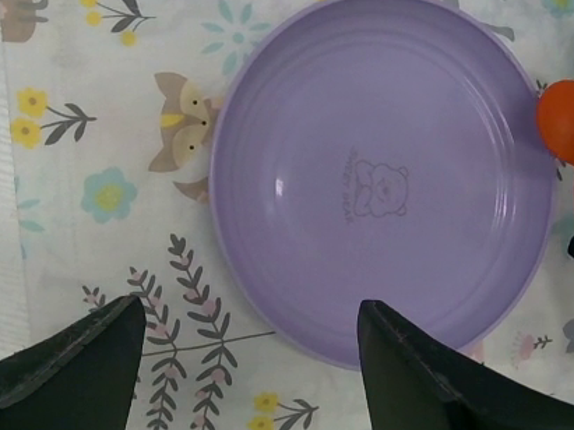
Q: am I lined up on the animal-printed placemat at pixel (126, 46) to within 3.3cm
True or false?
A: false
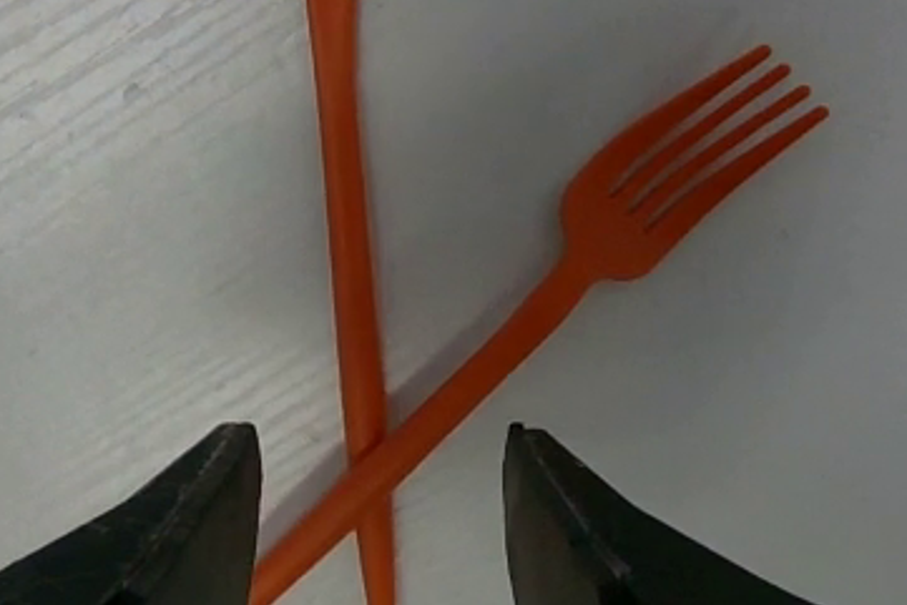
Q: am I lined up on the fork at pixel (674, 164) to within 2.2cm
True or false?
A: false
